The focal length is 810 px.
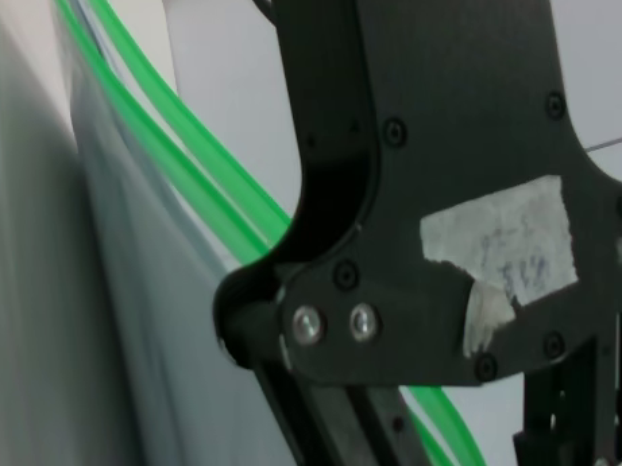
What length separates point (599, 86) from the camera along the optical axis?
605 mm

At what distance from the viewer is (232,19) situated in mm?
763

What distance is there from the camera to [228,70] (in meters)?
0.732

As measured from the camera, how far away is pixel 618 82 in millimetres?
604
